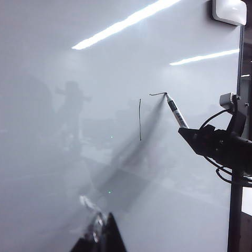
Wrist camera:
How far is the whiteboard @ column 33, row 131 from the spot at pixel column 227, row 145? Report lengths in centimeters.
Best guess: 34.5 centimeters.
Depth of the white box @ column 228, row 10 from the viewer? Report lengths in centimeters.
Its depth is about 68.4 centimeters.
Let me know the depth of the spot at pixel column 61, row 54. Report lengths in centimeters.
Somewhere near 45.5 centimeters.
Compare the depth of the spot at pixel column 87, row 142 and the black pole @ column 236, row 215; which is closer to the camera?
The spot at pixel column 87, row 142 is closer to the camera.
What's the depth to the spot at pixel column 227, row 145? Report lengths in centimeters.
The depth is 41.2 centimeters.
